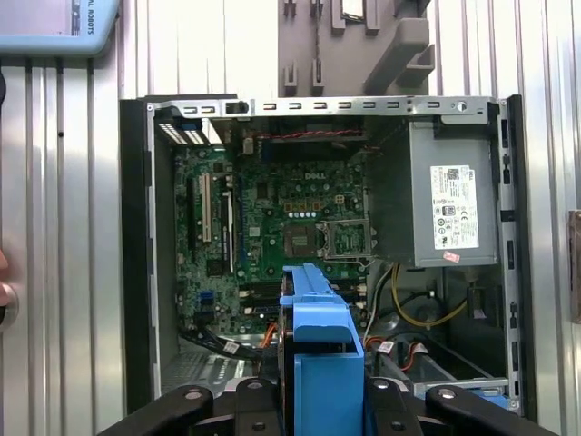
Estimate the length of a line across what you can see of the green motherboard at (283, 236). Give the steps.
Actual size ~ 24.4 cm
Endpoints: (177, 239), (370, 234)
Size in pixels = sqrt((370 - 177)**2 + (239 - 234)**2) = 193 px
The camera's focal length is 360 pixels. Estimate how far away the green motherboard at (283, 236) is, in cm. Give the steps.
Depth = focal length * actual size / size in pixels = 360 * 24.4 / 193 = 45.5 cm
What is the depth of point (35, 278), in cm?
46.8
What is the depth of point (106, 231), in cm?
47.5
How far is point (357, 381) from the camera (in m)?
0.112
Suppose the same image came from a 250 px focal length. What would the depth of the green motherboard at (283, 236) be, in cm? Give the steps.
Depth = focal length * actual size / size in pixels = 250 * 24.4 / 193 = 31.6 cm
